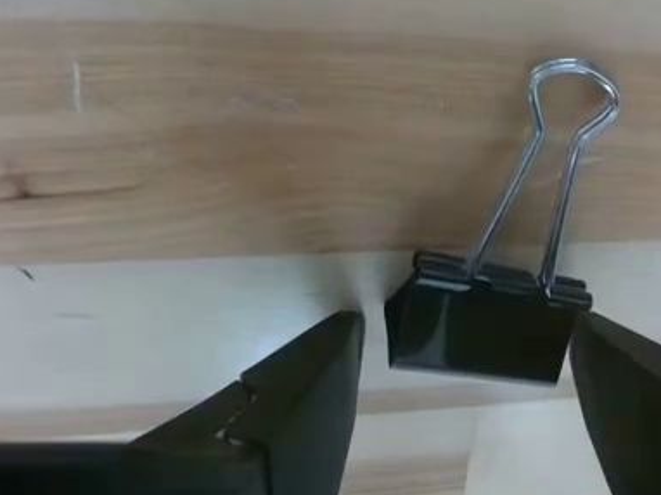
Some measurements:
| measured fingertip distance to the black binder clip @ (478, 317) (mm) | 9 |
